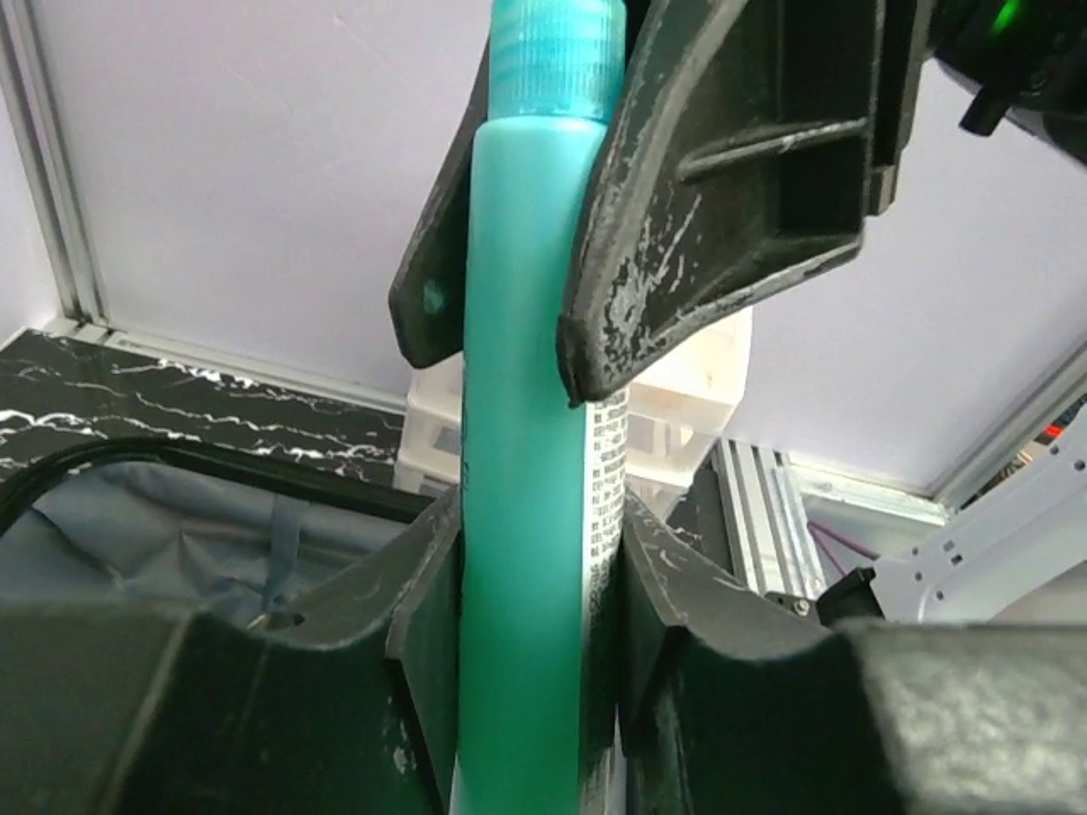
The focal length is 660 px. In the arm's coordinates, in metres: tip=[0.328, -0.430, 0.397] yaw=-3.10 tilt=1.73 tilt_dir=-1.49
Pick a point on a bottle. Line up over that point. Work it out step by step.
Bottle: pixel (534, 454)
Where the gripper would land: (537, 499)
Offset right in the picture: about -0.009 m
Offset up in the picture: about -0.031 m (measured in the arm's xy plane; from this camera angle, the point appears above the landing spot)
Picture right, in the arm's axes = (cos(yaw), sin(yaw)) = (cos(-3.10), sin(-3.10)) = (-0.999, -0.042)
Picture up, in the arm's axes = (-sin(yaw), cos(yaw)) = (0.042, -0.999)
Move = offset right * picture right + offset up * picture up = -0.009 * (-0.999, -0.042) + (-0.031) * (0.042, -0.999) = (0.008, 0.031) m
New position = tip + move = (0.328, -0.430) + (0.008, 0.031) = (0.336, -0.399) m
Length of the move = sqrt(0.008^2 + 0.031^2) = 0.032 m
Lined up already (within 0.02 m)? 0.032 >= 0.02, so no
